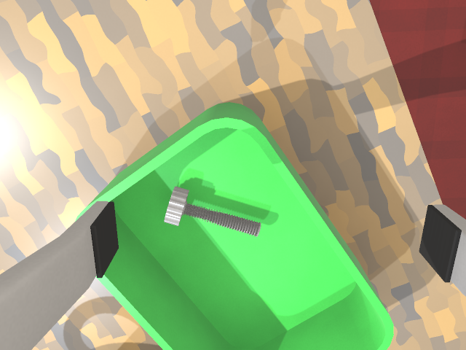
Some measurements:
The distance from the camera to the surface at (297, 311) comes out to 231 millimeters.
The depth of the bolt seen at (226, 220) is 200 millimeters.
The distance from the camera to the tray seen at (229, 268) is 222 millimeters.
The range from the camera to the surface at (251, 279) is 224 millimeters.
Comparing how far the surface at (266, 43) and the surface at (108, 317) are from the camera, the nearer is the surface at (266, 43).
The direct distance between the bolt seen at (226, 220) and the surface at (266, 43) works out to 90 millimeters.
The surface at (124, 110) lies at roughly 199 millimeters from the camera.
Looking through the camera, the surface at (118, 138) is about 203 millimeters away.
